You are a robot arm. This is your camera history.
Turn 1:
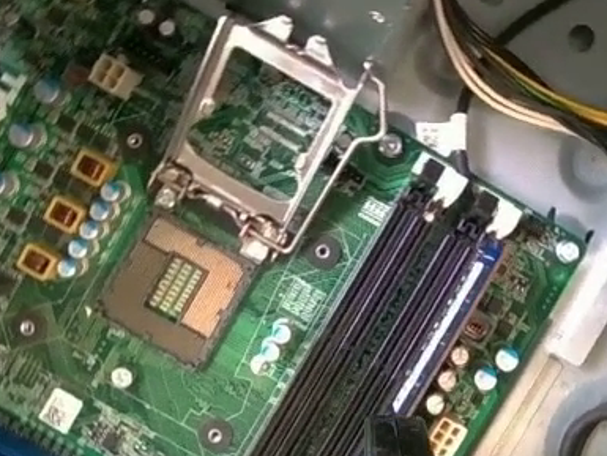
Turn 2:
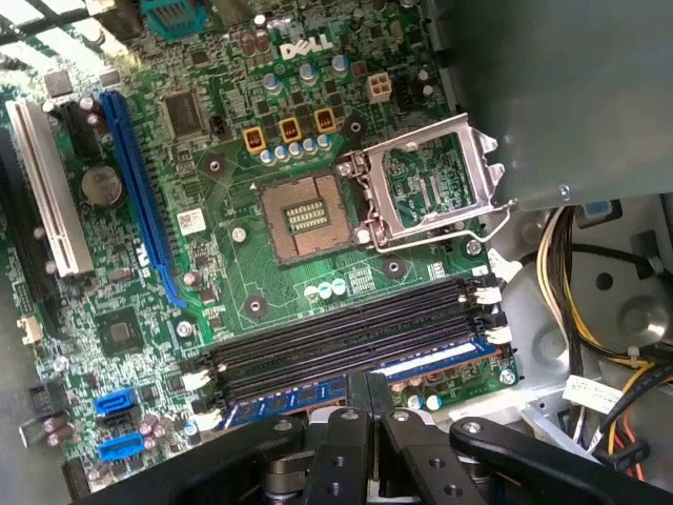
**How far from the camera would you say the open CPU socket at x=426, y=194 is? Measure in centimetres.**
21.6

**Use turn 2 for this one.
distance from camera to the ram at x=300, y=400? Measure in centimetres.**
19.8

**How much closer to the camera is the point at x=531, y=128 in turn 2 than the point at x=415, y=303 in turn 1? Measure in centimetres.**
4.8

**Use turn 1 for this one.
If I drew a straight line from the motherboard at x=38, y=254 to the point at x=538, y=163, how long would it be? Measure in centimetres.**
17.7

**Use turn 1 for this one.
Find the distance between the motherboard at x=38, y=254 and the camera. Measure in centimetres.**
21.4

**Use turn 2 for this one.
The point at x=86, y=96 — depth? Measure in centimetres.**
20.8

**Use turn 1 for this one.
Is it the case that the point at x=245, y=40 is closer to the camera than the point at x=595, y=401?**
yes

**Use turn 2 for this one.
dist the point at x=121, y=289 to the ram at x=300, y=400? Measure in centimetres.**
10.8

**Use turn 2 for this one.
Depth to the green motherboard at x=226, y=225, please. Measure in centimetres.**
21.4

